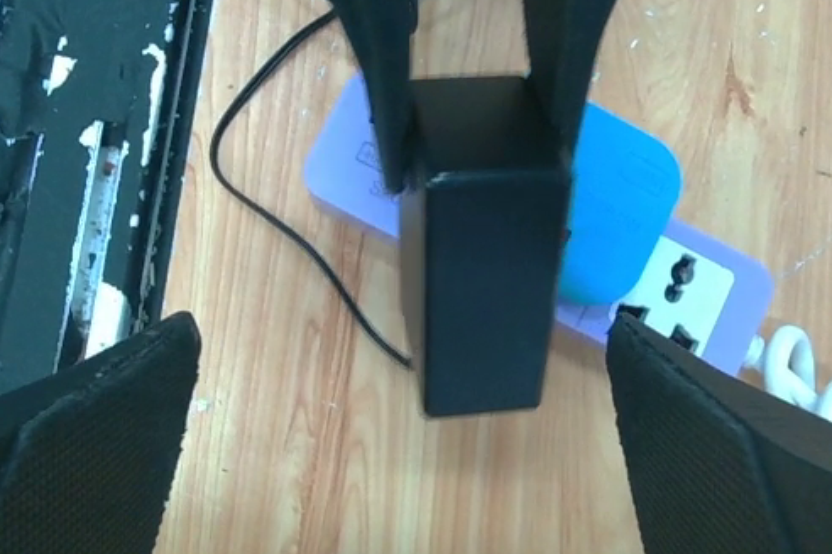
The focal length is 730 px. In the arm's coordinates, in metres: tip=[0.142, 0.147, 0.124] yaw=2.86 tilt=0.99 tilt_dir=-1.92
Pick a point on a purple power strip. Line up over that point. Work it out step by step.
Purple power strip: at (344, 169)
Where the gripper would land: (378, 328)
Gap right in the image ≈ -0.013 m
Gap up in the image ≈ 0.051 m
Image right, in the arm's axes = (cos(yaw), sin(yaw)) = (cos(2.86), sin(2.86)) = (-0.961, 0.278)
Image up, in the arm's axes = (-sin(yaw), cos(yaw)) = (-0.278, -0.961)
Move = gap right * image right + gap up * image up = -0.013 * (-0.961, 0.278) + 0.051 * (-0.278, -0.961) = (-0.002, -0.053) m
Target = tip + move = (0.142, 0.147) + (-0.002, -0.053) = (0.140, 0.094) m
Distance to move = sqrt((-0.002)^2 + (-0.053)^2) = 0.053 m
Lined up already (within 0.02 m)? 0.053 >= 0.02, so no
